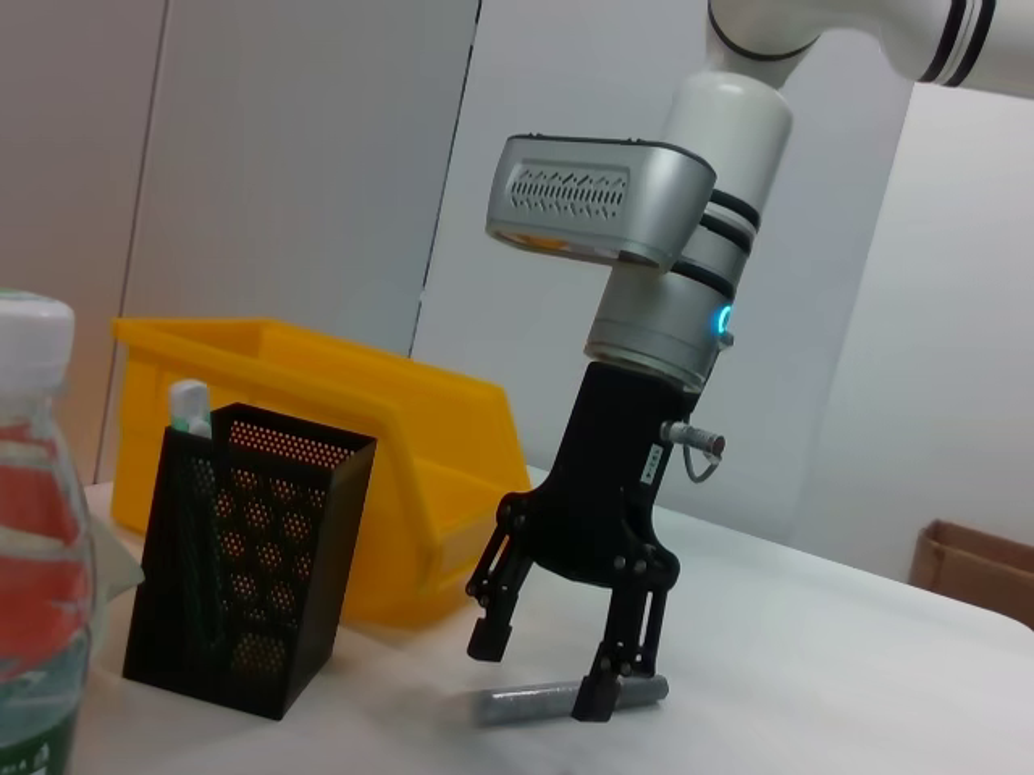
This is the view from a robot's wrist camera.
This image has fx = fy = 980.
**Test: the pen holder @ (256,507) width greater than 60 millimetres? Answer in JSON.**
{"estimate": true}

